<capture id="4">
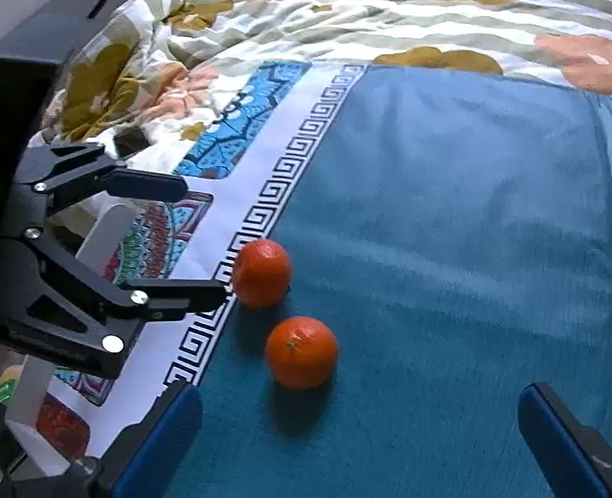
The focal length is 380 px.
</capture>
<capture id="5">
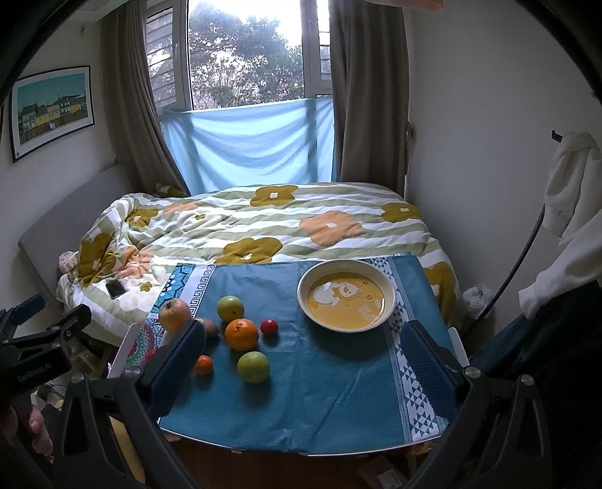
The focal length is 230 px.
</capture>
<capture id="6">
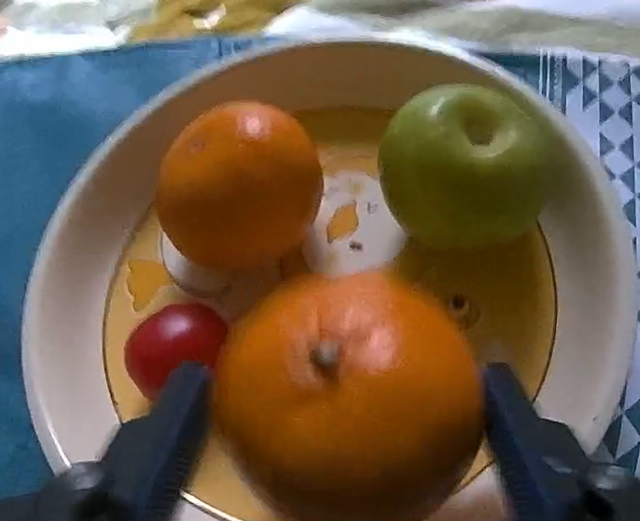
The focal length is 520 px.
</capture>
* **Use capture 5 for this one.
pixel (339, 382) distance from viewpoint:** 33 centimetres
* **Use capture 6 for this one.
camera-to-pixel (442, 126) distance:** 14 centimetres
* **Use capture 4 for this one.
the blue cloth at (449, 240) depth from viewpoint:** 22 centimetres
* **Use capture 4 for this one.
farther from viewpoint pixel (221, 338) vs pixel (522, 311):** pixel (221, 338)
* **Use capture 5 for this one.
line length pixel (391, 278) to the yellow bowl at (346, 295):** 13 centimetres
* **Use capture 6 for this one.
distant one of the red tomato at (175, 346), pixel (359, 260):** pixel (359, 260)
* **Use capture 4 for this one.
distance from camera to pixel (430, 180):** 25 centimetres
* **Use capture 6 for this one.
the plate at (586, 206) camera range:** 14 centimetres
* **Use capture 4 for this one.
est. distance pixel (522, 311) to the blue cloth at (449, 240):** 6 centimetres
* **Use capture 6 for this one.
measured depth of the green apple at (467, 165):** 13 centimetres
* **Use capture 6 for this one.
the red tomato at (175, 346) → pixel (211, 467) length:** 4 centimetres
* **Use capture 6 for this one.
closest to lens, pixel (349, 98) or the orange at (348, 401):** the orange at (348, 401)
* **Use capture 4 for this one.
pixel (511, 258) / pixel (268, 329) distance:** 15 centimetres
